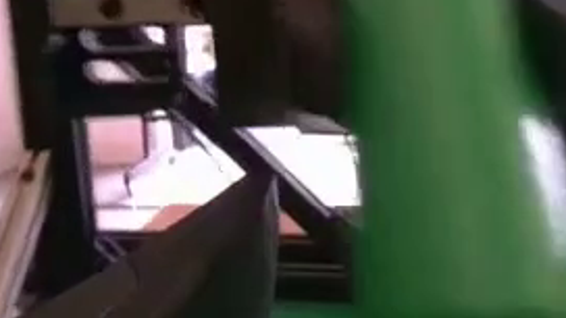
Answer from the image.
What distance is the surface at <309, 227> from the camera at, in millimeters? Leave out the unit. 476
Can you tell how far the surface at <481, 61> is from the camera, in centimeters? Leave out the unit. 9.7
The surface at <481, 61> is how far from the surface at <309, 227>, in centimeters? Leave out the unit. 38.4
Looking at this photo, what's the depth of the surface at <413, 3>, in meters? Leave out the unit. 0.102
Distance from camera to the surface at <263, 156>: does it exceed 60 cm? No.
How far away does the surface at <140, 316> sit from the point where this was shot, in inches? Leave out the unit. 2.6
